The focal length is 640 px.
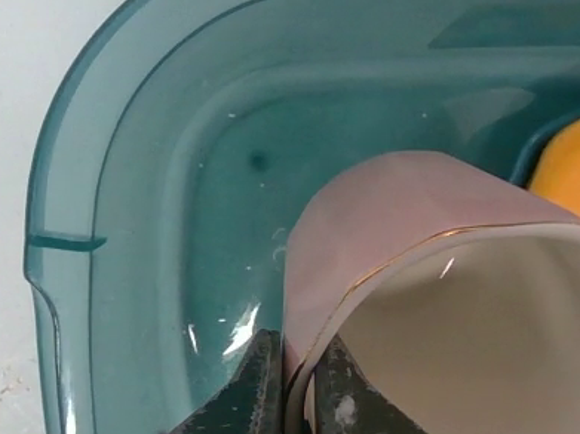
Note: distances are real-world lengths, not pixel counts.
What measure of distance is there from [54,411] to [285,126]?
0.130 meters

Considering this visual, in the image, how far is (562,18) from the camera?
0.204 metres

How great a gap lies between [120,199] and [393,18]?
0.317ft

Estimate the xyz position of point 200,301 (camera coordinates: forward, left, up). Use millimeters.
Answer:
(250, 35, -34)

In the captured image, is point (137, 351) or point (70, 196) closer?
point (70, 196)

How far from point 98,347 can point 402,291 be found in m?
0.095

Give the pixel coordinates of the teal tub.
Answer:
[160, 134]

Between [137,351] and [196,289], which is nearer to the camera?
[137,351]

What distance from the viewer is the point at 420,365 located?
18.6 cm

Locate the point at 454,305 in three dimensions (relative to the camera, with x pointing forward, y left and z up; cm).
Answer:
(19.3, -5.0, -2.7)

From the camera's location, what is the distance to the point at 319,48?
0.227m

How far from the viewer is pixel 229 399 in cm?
9.7

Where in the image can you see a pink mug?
(478,319)

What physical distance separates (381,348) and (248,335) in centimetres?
7.8

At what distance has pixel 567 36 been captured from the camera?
0.734 ft

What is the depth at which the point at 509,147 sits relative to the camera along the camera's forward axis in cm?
25.3

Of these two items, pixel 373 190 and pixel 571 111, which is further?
pixel 571 111

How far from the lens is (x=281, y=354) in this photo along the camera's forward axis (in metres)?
0.120

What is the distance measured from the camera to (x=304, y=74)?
241 mm
